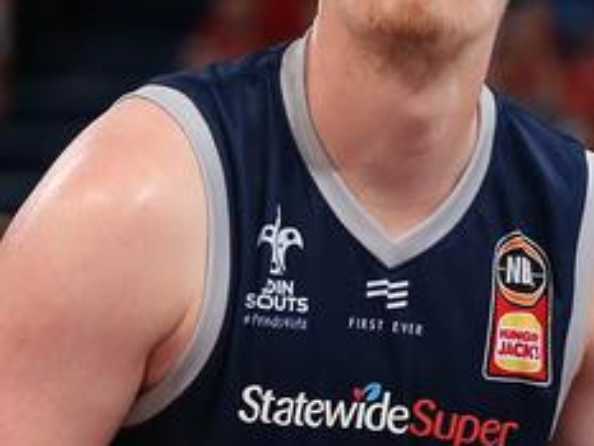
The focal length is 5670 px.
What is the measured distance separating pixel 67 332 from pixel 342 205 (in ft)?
2.08

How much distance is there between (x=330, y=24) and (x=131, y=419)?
62 centimetres

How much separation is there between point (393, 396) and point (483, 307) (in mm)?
226

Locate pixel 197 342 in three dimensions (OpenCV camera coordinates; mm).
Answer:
(-117, 141, 6649)

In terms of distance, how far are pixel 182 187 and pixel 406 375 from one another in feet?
1.31

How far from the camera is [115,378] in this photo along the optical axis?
651 cm

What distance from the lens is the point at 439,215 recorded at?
710 cm

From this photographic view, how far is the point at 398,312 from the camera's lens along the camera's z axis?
6.91 metres

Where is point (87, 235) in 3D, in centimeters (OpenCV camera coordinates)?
(-24, 1, 648)

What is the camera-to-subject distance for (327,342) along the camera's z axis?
679 cm

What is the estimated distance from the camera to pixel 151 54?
3166 cm

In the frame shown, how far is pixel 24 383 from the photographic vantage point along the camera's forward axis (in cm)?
648

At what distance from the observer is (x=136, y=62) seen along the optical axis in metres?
31.5

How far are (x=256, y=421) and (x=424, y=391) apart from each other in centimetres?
27

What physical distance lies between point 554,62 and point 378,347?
1950 centimetres

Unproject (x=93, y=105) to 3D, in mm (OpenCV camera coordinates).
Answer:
(-1095, -629, 30420)

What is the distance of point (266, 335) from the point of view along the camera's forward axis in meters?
6.72

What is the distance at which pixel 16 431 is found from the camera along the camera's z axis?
649 centimetres
